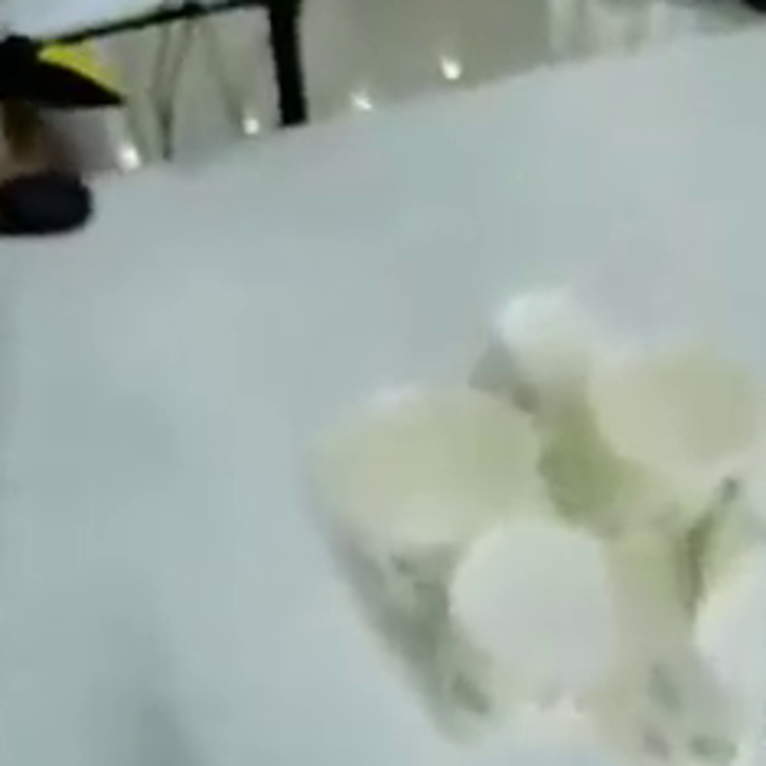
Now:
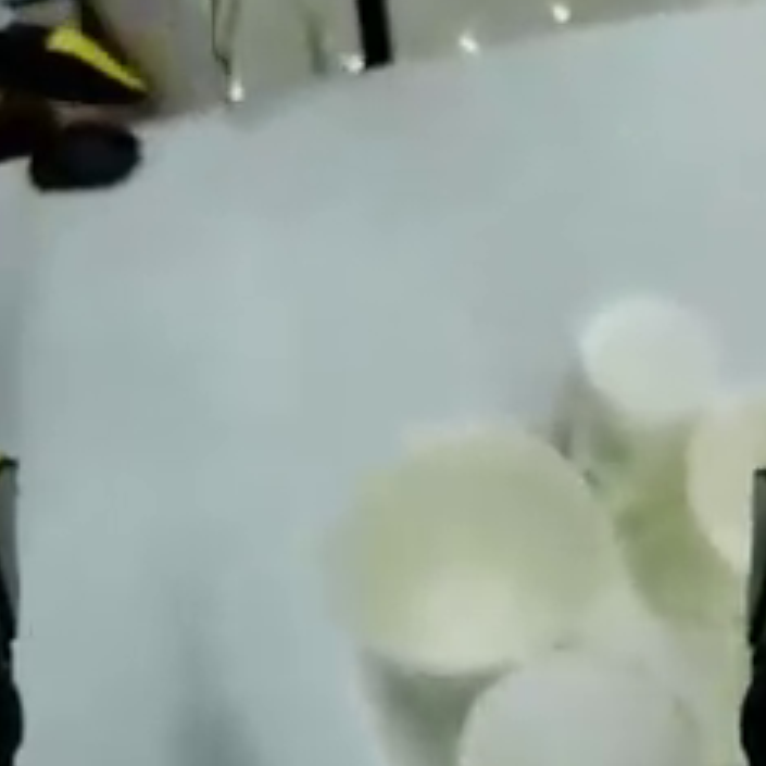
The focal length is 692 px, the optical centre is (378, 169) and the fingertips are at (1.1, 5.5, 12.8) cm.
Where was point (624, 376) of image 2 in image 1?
[533, 343]
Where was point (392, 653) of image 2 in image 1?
[377, 543]
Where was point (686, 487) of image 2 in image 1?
[592, 422]
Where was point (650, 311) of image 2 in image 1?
[553, 303]
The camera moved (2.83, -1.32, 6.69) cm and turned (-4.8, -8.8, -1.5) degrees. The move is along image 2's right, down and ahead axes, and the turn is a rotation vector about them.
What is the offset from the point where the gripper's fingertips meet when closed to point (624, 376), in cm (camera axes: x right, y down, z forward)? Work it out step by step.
In image 1: (533, 343)
Lens distortion: too large to triangulate
Depth ≈ 19.5 cm
Right of the camera ≈ 7.5 cm
Down from the camera ≈ 6.3 cm
Offset = (right, down, depth) − fingertips = (7.5, 6.3, 19.5) − (1.1, 5.5, 12.8) = (6.4, 0.8, 6.7) cm
Is that point where the fingertips would close? no
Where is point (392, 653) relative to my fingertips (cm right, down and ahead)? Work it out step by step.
In image 1: (377, 543)
Lens distortion: too large to triangulate
Depth ≈ 13.5 cm
Right of the camera ≈ 0.3 cm
Down from the camera ≈ 11.5 cm
Offset = (right, down, depth) − fingertips = (0.3, 11.5, 13.5) − (1.1, 5.5, 12.8) = (-0.8, 6.0, 0.7) cm
Is that point where the fingertips would close? no
